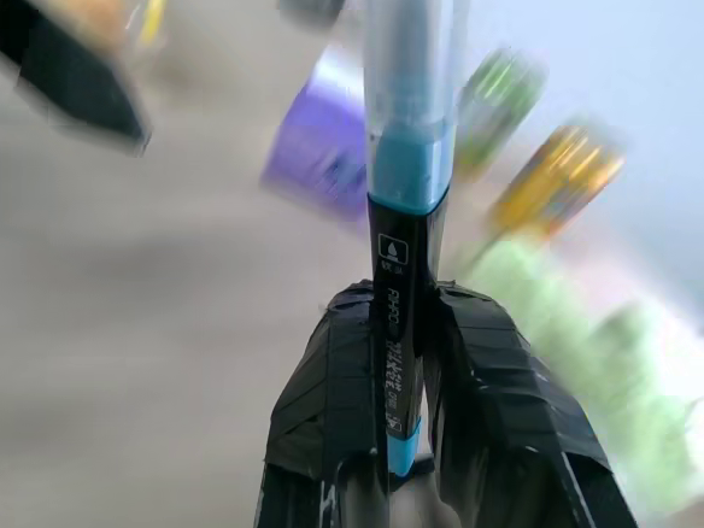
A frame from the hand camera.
Query: Camera-to-surface at (522,83) range, in centimeters?
Result: About 41.9 cm.
Query: Find out if the black pen seen at (403,211) is farther than 5 cm from the camera
Result: Yes.
Query: depth of the surface at (475,182)
Give it in centimeters.
Result: About 50.2 cm.
Query: Which is more close to camera, the surface at (287,427) or the surface at (408,322)?
Result: The surface at (287,427).
